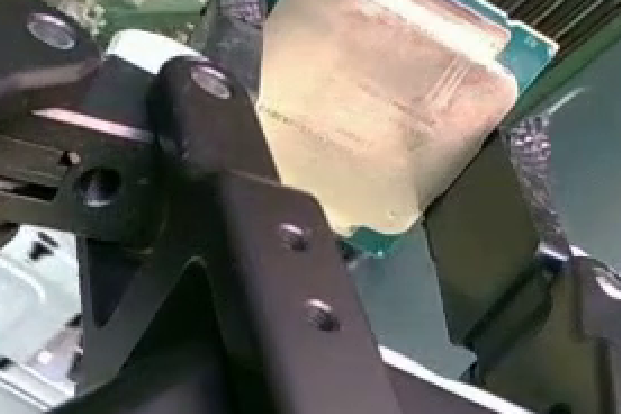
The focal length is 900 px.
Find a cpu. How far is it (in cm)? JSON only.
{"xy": [379, 93], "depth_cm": 14.3}
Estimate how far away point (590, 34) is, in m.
0.32
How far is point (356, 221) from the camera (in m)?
0.16
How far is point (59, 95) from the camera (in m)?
0.10
